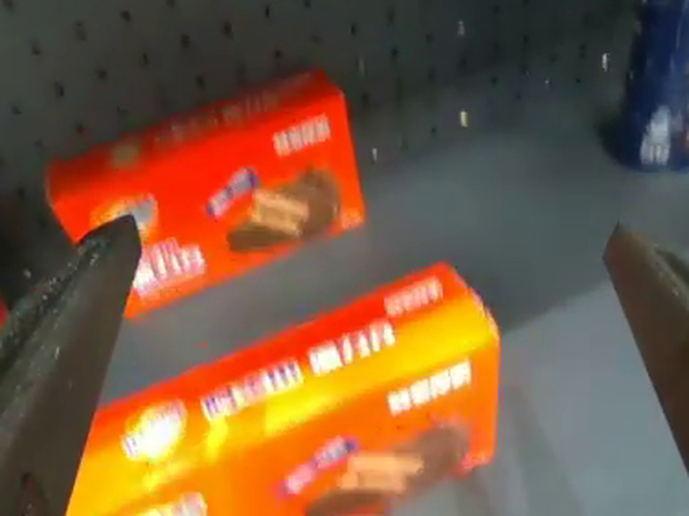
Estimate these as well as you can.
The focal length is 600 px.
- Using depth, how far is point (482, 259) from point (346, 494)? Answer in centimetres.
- ~18.0 cm
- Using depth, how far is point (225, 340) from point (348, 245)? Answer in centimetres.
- ~10.4 cm
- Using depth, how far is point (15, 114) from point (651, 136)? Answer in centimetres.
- ~37.5 cm
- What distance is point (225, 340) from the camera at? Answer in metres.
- ~0.366 m
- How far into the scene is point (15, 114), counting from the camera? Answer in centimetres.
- ~32.5 cm
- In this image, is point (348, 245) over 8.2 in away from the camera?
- yes
